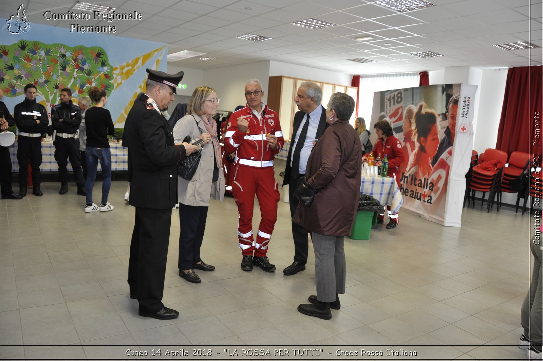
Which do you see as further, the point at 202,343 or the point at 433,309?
the point at 433,309

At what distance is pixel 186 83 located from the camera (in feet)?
53.9

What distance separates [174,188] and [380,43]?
7.55 m

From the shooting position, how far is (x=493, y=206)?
31.0 feet

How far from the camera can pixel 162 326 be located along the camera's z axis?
2705 mm

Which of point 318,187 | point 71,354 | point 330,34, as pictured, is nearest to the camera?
point 71,354

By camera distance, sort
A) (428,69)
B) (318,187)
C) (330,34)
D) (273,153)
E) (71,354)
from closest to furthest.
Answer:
(71,354) < (318,187) < (273,153) < (330,34) < (428,69)

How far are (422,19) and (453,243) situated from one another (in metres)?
3.80

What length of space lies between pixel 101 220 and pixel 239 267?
7.54 ft

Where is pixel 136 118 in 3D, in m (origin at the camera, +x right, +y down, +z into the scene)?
(-0.87, -0.40, 2.58)

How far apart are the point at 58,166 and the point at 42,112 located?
116 centimetres

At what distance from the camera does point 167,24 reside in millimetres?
8719

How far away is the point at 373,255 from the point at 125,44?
8.41 m

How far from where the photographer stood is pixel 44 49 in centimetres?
905

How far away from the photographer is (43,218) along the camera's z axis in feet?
16.9

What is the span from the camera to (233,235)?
505 centimetres

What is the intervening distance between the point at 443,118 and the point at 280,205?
10.3ft

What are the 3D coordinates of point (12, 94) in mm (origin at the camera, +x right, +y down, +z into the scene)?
(-5694, -1889, 8828)

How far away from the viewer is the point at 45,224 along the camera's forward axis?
4.88 metres

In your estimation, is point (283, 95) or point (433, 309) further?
point (283, 95)

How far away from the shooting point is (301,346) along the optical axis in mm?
2611

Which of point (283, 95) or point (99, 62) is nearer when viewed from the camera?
point (99, 62)

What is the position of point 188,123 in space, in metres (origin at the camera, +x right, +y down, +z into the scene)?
(-0.69, -0.48, 3.37)
